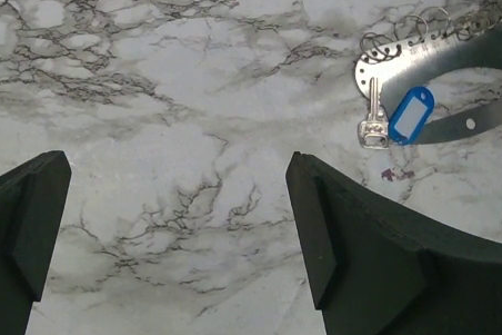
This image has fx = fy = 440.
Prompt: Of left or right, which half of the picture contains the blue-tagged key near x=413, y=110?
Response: right

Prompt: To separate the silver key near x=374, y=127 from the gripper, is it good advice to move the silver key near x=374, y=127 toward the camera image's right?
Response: yes

